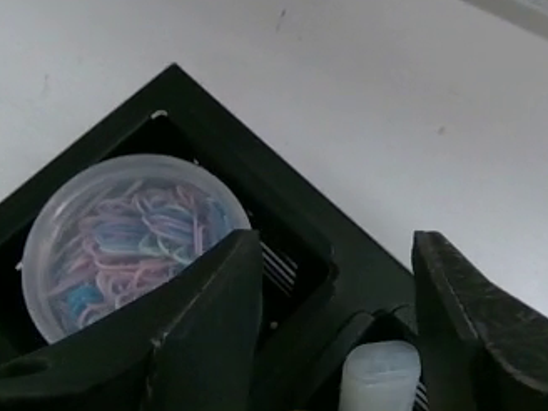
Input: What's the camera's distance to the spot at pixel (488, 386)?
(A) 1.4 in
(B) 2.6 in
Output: (B) 2.6 in
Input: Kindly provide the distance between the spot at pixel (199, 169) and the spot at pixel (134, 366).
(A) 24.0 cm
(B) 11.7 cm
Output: (B) 11.7 cm
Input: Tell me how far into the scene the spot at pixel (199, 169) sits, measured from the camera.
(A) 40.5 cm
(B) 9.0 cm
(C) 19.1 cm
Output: (C) 19.1 cm
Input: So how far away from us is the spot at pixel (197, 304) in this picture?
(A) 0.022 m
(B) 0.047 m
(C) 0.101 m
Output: (C) 0.101 m
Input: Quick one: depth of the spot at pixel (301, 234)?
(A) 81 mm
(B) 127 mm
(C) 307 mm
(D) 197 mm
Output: (D) 197 mm
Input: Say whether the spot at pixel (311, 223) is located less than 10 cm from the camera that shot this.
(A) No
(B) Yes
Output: (A) No
